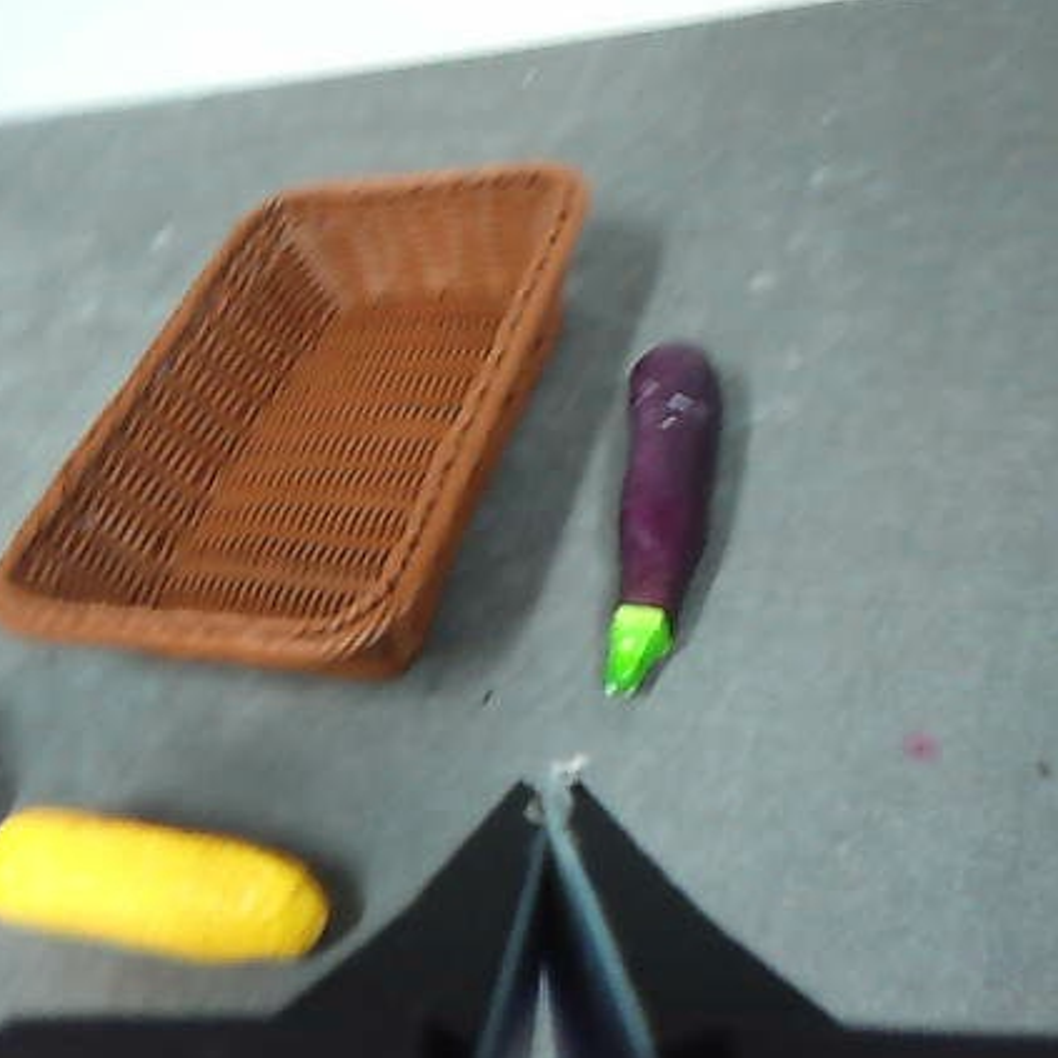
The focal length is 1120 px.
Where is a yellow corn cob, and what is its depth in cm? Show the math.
Pixel: (133, 884)
Endpoints: (140, 950), (164, 829)
Apparent span = √((164 − 140)² + (950 − 829)²) = 123 px
Physical span ≈ 3.9 cm
Distance from the camera = focal length × physical span / apparent span = 1120 × 3.9 / 123 = 35.5 cm
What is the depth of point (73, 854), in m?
0.388
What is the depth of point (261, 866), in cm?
37.3
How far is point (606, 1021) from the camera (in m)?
0.094
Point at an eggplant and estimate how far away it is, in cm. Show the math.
Pixel: (674, 403)
Endpoints: (620, 516), (705, 523)
Apparent span = √((705 − 620)² + (523 − 516)²) = 85 px
Physical span ≈ 3.3 cm
Distance from the camera = focal length × physical span / apparent span = 1120 × 3.3 / 85 = 43.5 cm
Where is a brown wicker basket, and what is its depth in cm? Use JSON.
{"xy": [268, 501], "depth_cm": 52.8}
